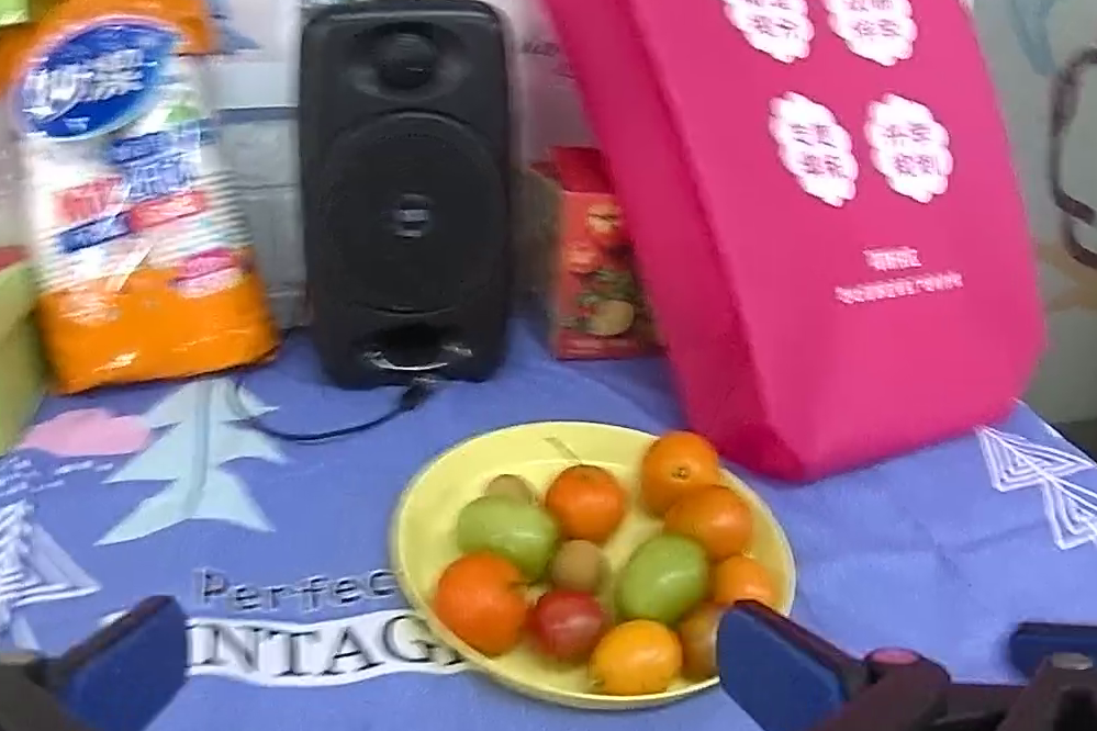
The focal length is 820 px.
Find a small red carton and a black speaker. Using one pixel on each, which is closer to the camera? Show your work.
Small red carton: at (582, 279), depth ≈ 51.3 cm
Black speaker: at (405, 91), depth ≈ 43.6 cm
Comparison: 43.6 < 51.3
Answer: black speaker
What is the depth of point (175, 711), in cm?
28.8
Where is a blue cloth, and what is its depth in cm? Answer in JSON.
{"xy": [313, 666], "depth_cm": 32.1}
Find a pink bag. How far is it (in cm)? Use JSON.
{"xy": [764, 32], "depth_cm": 45.0}
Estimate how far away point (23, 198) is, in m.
0.45
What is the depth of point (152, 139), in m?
0.46
